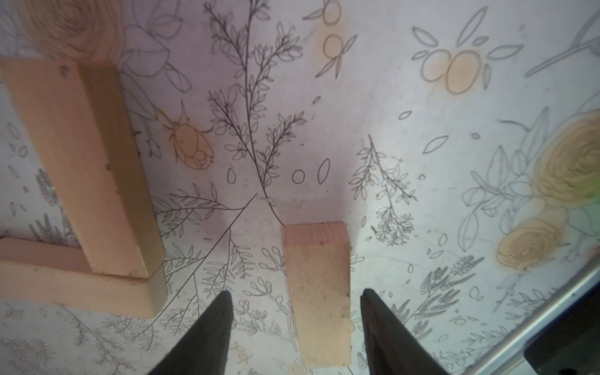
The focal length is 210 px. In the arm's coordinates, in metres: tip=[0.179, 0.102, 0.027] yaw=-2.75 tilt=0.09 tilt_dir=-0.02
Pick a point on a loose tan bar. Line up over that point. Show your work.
Loose tan bar: pixel (318, 275)
Where the gripper would land: (298, 293)
Gap right in the picture ≈ 0.010 m
Gap up in the picture ≈ 0.010 m
Picture right, in the arm's axes = (cos(yaw), sin(yaw)) = (cos(-2.75), sin(-2.75)) = (-0.924, -0.382)
Picture up, in the arm's axes = (-sin(yaw), cos(yaw)) = (0.382, -0.924)
Move = gap right × picture right + gap up × picture up = 0.010 × (-0.924, -0.382) + 0.010 × (0.382, -0.924) = (-0.005, -0.013) m
Goal = tip + move = (0.179, 0.102) + (-0.005, -0.013) = (0.174, 0.089) m
Length of the move = √((-0.005)² + (-0.013)²) = 0.014 m
Lined up before moving (within 0.02 m)? 0.014 < 0.02, so yes
